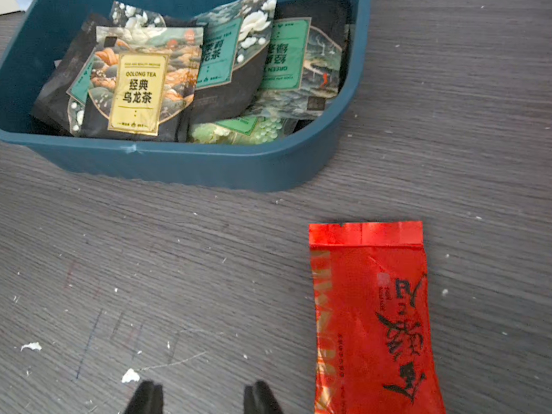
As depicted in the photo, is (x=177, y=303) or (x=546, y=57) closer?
(x=177, y=303)

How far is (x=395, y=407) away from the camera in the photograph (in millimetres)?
165

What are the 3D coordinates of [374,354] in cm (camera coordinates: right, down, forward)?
(4.3, 6.3, 17.4)

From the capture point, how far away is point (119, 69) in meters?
0.219

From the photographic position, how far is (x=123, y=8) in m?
0.245

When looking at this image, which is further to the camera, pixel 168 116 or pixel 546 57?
pixel 546 57

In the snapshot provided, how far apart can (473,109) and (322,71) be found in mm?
90

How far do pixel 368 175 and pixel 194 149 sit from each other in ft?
0.352

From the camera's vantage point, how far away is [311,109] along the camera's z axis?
202 millimetres

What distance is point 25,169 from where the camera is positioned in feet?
0.867

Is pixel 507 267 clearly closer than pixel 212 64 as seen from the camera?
Yes

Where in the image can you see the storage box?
(159,162)

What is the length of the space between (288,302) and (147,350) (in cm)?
8.5

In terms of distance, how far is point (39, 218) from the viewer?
243 mm

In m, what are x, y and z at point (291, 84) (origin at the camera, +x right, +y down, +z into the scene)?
(0.007, -0.066, 0.208)

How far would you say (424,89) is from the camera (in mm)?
237

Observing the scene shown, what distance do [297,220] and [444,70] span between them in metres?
0.128

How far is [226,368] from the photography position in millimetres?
189
